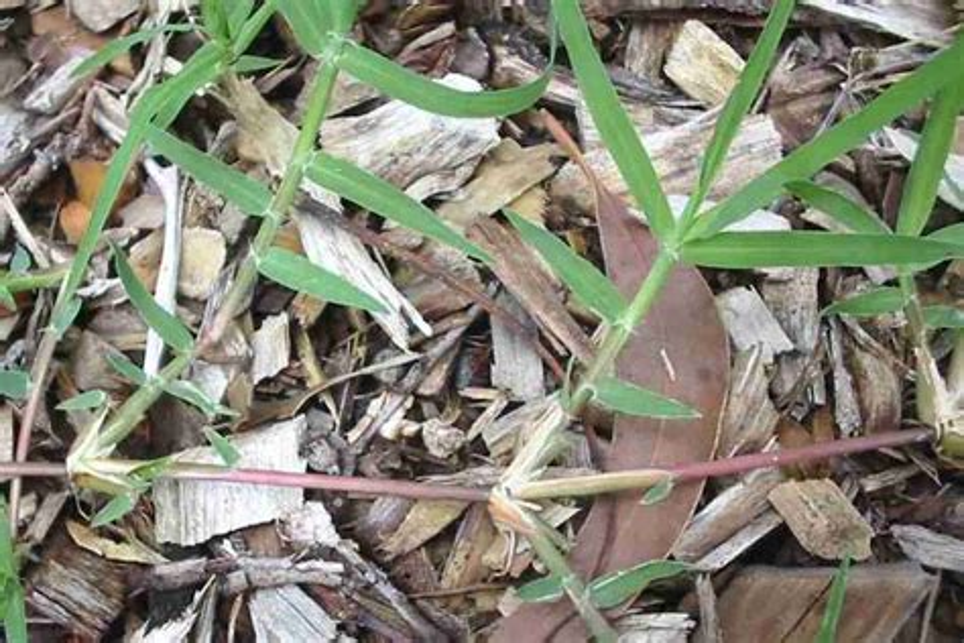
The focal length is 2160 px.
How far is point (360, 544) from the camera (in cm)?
53.0
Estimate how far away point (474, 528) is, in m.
0.528
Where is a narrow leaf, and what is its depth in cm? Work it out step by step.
Location: (436, 90)
Edges: (338, 66), (527, 108)
Size in pixels = √((527 - 338)² + (108 - 66)²) = 194 px
Real size ≈ 4.4 cm
Distance from the camera = focal length · real size / size in pixels = 2160 · 4.4 / 194 = 49.0 cm
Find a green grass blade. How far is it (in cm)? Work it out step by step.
Location: (131, 149)
Edges: (59, 332), (204, 45)
Size in pixels = √((204 - 59)² + (332 - 45)²) = 322 px
Real size ≈ 7.4 cm
Distance from the camera = focal length · real size / size in pixels = 2160 · 7.4 / 322 = 49.6 cm
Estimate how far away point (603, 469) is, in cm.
52.3
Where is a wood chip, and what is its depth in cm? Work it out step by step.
Location: (230, 499)
Edges: (155, 534), (304, 430)
Size in pixels = √((304 - 155)² + (534 - 430)²) = 182 px
Real size ≈ 4.4 cm
Distance from the camera = focal length · real size / size in pixels = 2160 · 4.4 / 182 = 52.2 cm
